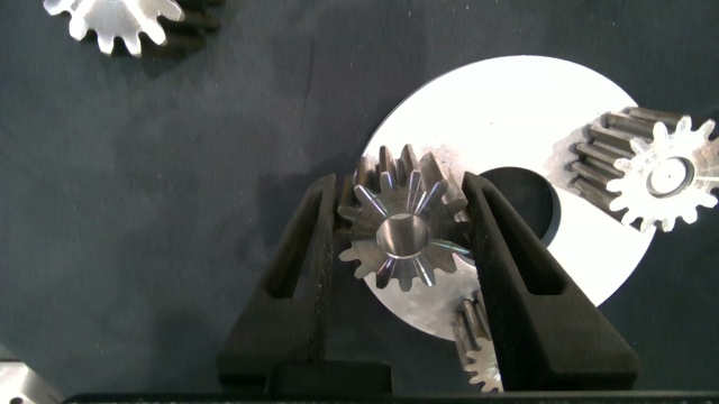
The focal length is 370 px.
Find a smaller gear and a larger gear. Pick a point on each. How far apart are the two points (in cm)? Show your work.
Smaller gear: at (470, 327), depth ≈ 16.0 cm
Larger gear: at (647, 167), depth ≈ 12.4 cm
Difference across the image ≈ 8.4 cm
Depth difference = 16.0 - 12.4 = 3.6 cm
Distance = sqrt(difference across the image^2 + depth difference^2) = sqrt(8.4^2 + 3.6^2) = 9.1 cm
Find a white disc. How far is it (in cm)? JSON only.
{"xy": [498, 116], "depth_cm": 13.9}
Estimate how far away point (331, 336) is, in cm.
19.1
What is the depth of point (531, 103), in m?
0.137
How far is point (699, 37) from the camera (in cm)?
13.4
